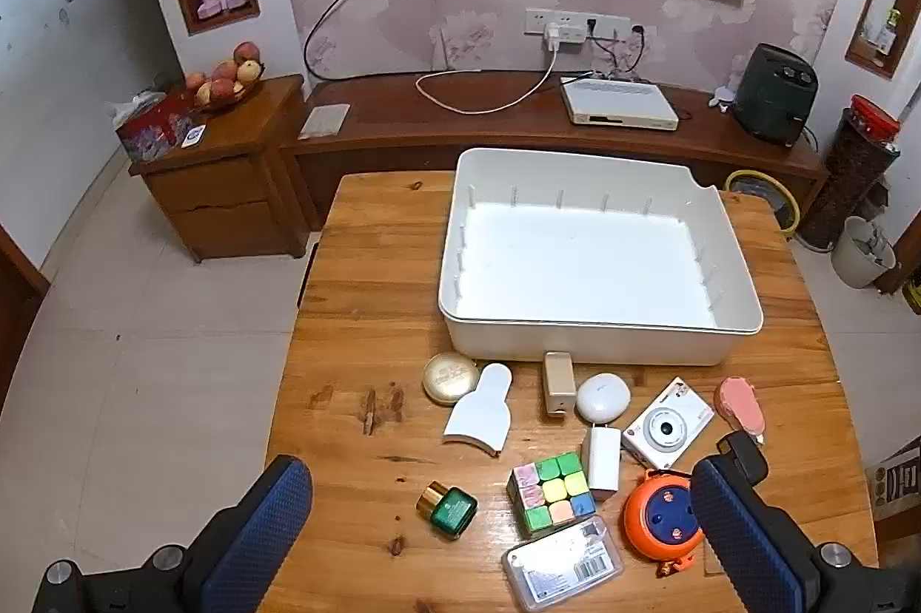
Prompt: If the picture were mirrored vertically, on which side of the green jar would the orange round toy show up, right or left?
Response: Right.

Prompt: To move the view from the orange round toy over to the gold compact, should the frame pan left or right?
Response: Left.

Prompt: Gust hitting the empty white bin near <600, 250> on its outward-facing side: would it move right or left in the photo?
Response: Left.

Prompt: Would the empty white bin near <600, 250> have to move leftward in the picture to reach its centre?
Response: Yes.

